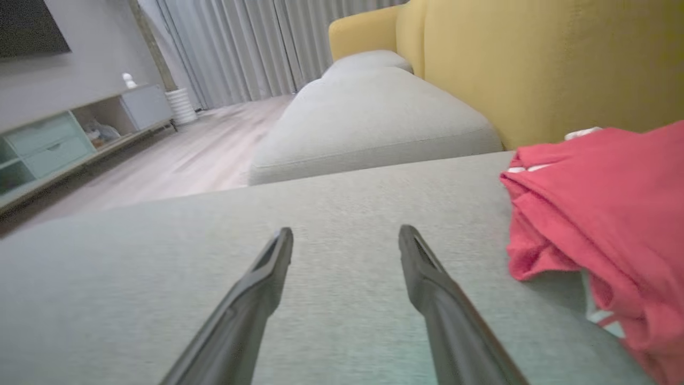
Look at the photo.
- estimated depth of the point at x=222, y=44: 3.14 m.
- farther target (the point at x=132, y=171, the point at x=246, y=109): The point at x=246, y=109.
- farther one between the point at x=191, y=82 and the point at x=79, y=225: The point at x=191, y=82.
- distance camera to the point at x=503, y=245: 0.19 m.
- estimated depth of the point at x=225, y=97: 3.47 m.
